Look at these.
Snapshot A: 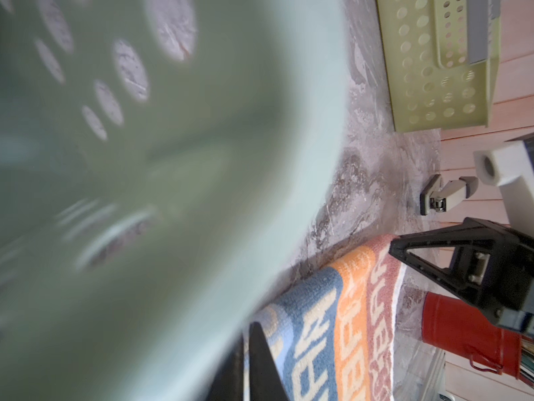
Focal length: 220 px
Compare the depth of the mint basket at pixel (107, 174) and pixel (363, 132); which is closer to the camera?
mint basket at pixel (107, 174)
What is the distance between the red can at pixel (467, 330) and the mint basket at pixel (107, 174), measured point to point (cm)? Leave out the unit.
54.3
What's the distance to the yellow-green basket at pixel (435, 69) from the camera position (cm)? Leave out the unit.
25.5
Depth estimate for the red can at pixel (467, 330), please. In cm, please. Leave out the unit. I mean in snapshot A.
39.8
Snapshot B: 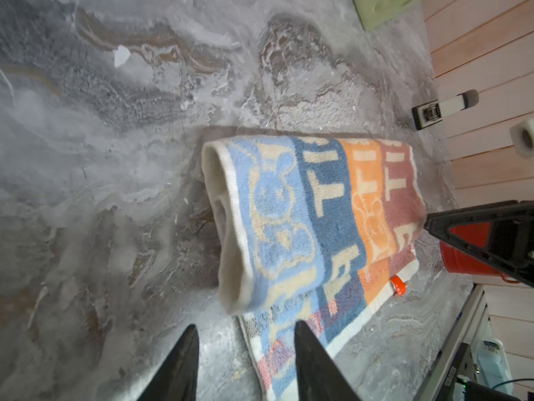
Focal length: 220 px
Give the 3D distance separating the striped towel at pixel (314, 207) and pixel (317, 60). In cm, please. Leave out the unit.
15.7
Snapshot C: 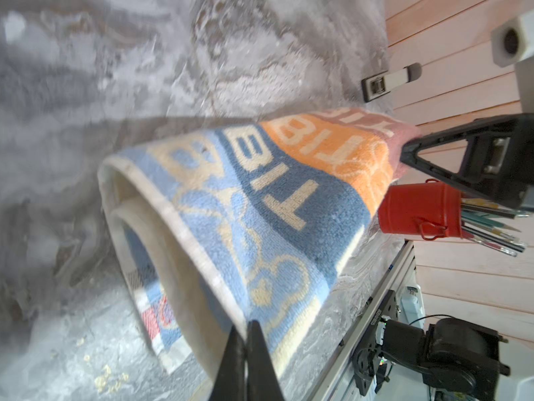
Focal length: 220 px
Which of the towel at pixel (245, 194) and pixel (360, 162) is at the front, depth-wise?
towel at pixel (245, 194)
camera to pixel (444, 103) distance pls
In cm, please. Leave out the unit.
55.0
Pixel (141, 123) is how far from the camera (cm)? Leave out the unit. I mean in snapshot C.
13.6
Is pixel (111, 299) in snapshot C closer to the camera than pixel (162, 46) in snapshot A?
No.
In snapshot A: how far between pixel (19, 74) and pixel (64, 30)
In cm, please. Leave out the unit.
2.0
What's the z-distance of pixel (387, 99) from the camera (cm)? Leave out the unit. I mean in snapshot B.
34.0
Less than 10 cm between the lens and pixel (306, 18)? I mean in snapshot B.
No.
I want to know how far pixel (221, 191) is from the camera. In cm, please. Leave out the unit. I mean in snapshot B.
12.9
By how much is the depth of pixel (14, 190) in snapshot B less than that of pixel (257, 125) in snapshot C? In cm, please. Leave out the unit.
11.4
